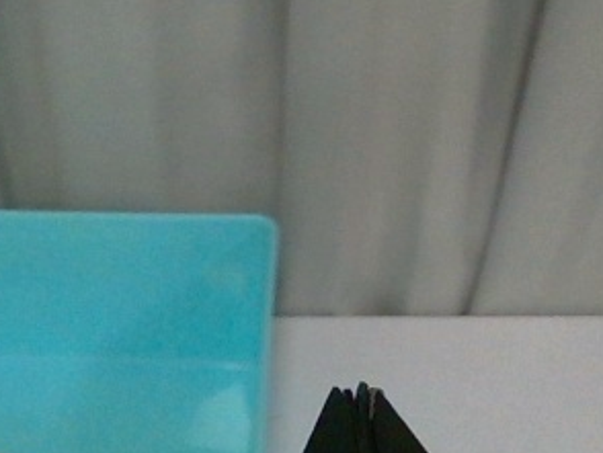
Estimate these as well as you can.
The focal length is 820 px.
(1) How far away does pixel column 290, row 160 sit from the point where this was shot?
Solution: About 46.5 centimeters.
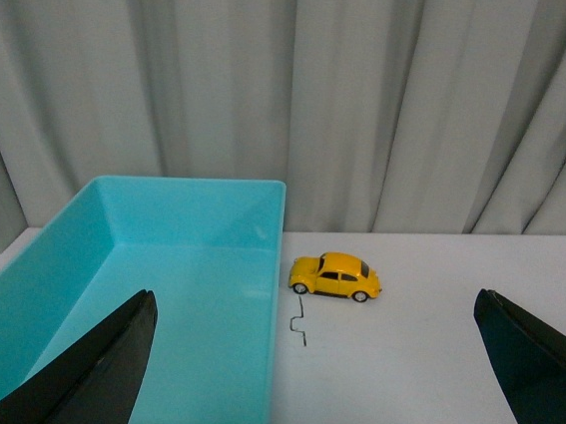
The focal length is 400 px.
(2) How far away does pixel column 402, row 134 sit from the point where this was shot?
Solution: About 48.4 centimeters.
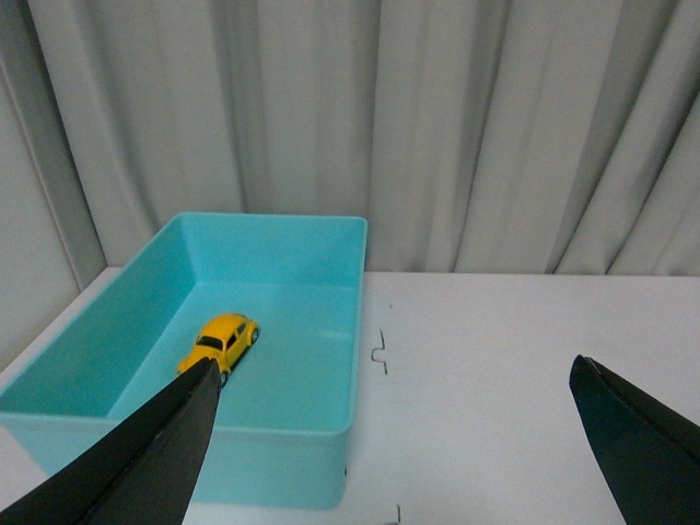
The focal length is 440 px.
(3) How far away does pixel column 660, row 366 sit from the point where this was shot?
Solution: About 47.0 centimeters.
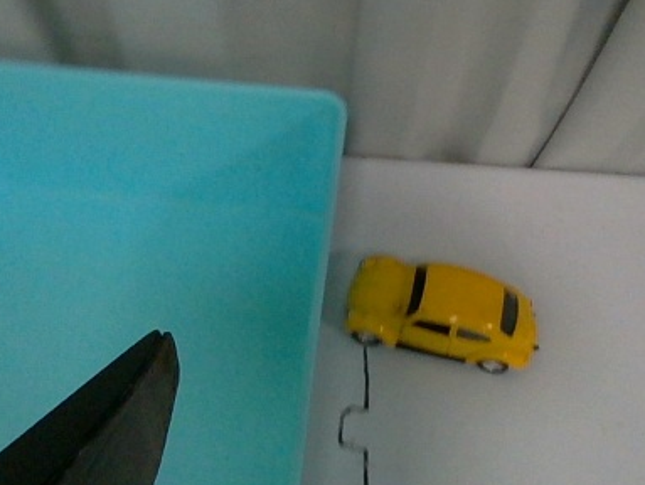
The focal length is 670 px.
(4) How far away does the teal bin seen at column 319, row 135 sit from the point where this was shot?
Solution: About 35.3 centimeters.
